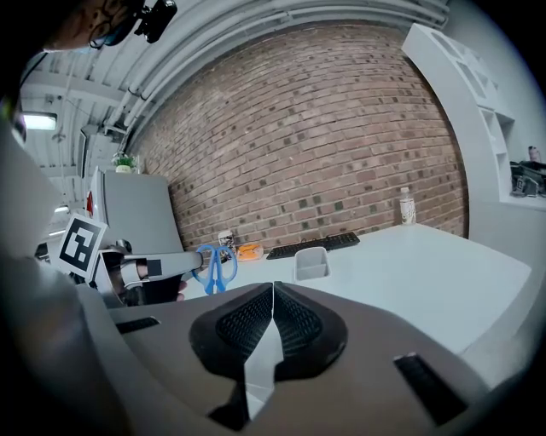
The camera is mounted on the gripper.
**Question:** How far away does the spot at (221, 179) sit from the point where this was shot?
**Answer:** around 77.2 cm

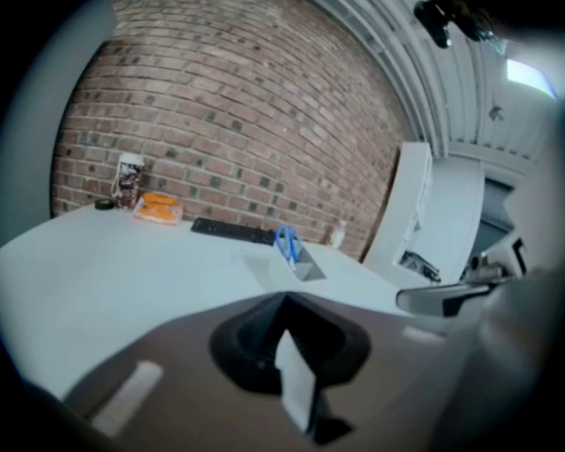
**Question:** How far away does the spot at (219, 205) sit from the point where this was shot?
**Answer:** around 49.1 cm

